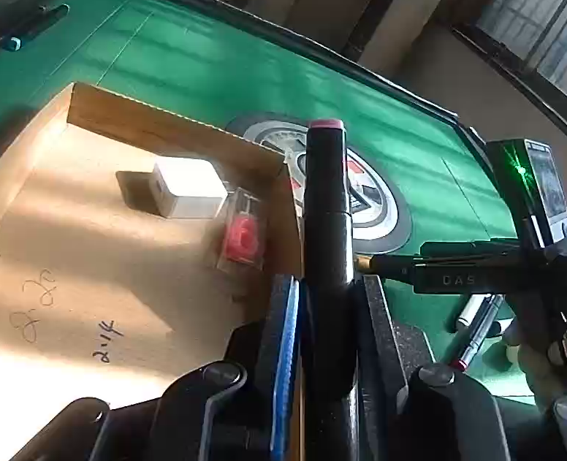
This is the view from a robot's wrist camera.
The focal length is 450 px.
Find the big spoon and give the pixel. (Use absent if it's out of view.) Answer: absent
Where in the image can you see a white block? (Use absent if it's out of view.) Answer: <188, 187>
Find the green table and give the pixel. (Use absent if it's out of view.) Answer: <184, 47>
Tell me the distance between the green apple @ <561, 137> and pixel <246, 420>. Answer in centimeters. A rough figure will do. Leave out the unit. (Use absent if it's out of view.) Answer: absent
